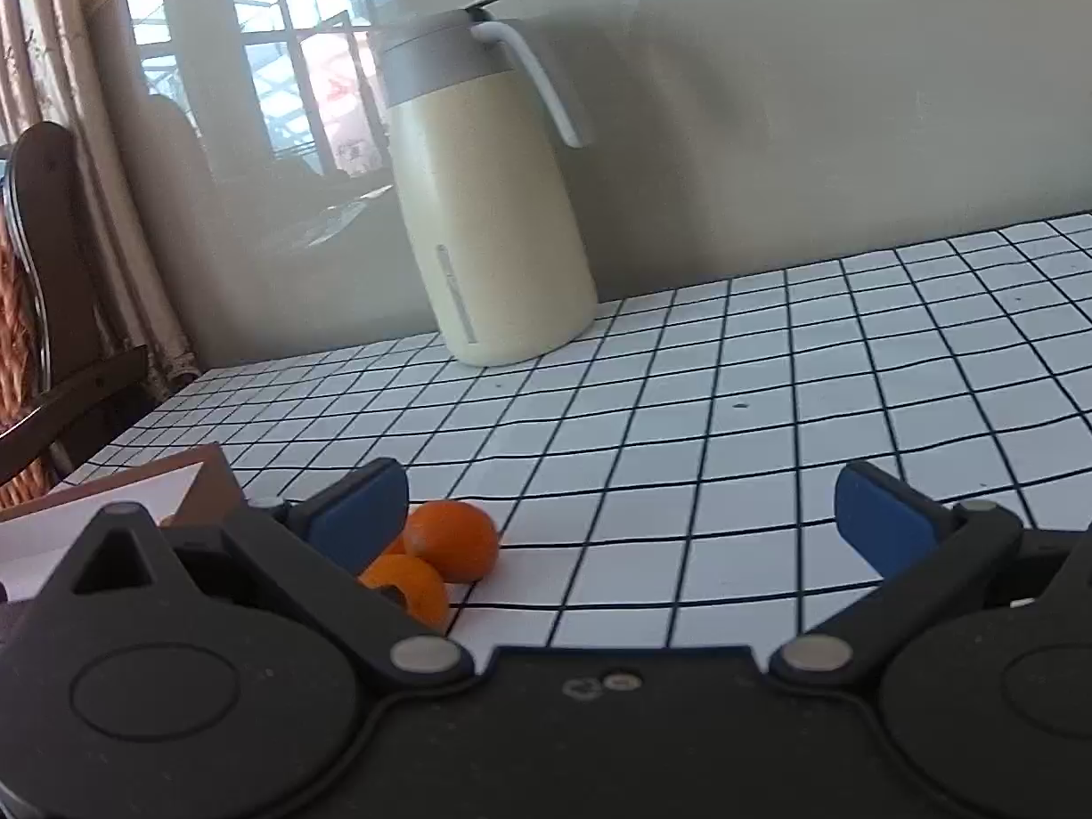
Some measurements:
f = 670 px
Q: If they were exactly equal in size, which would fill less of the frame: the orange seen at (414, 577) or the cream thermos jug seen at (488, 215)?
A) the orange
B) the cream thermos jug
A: B
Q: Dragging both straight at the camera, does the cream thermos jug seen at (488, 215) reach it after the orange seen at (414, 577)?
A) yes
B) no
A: A
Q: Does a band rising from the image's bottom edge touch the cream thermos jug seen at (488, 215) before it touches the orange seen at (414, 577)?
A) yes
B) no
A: B
